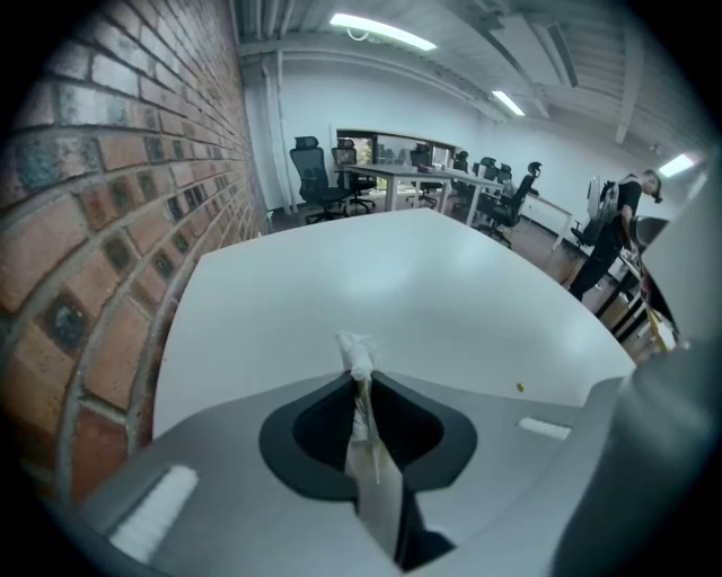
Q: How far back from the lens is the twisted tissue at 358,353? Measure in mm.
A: Depth: 119 millimetres.
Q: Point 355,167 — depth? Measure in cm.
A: Approximately 180.5 centimetres.
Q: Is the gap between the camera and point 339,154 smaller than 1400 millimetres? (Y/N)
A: N
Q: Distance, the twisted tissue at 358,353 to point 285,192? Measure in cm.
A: I get 310.3 centimetres.
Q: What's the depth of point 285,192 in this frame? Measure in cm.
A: Maybe 245.6 centimetres.
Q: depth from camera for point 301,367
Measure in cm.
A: Roughly 12.9 centimetres.
